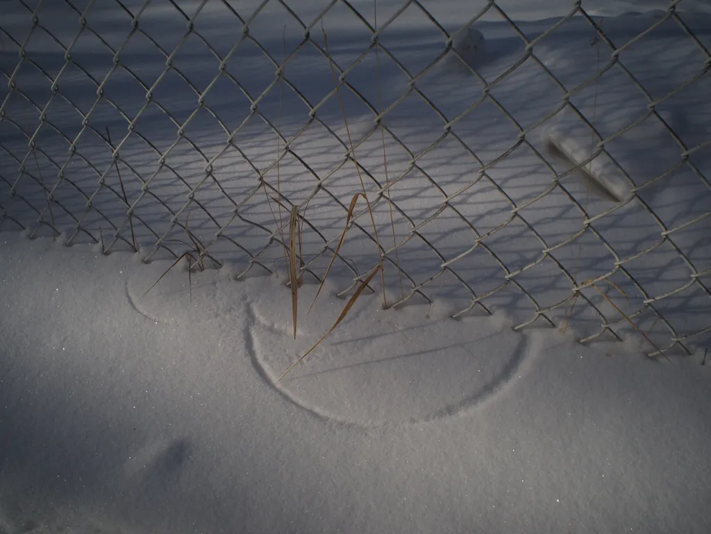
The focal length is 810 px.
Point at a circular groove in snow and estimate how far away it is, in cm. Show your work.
Location: (382, 361)
Opposite edges: (249, 350), (516, 367)
Size in the image = sqrt((516 - 249)**2 + (367 - 350)**2) = 268 px
Physical size ~ 31.5 cm
Distance = focal length * physical size / size in the image = 810 * 31.5 / 268 = 95.2 cm
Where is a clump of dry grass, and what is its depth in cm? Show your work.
Location: (348, 224)
Opposite edges: (279, 380), (376, 10)
Size in the image = sqrt((376 - 279)**2 + (380 - 10)**2) = 383 px
Physical size ~ 44.5 cm
Distance = focal length * physical size / size in the image = 810 * 44.5 / 383 = 94.1 cm
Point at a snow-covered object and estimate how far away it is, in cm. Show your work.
Location: (583, 150)
Opposite edges: (554, 118), (626, 197)
Size in the image = sqrt((626 - 554)**2 + (197 - 118)**2) = 107 px
Physical size ~ 16.0 cm
Distance = focal length * physical size / size in the image = 810 * 16.0 / 107 = 121.1 cm
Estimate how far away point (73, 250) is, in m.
1.111
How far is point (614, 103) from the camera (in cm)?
128.0
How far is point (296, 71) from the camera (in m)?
1.540
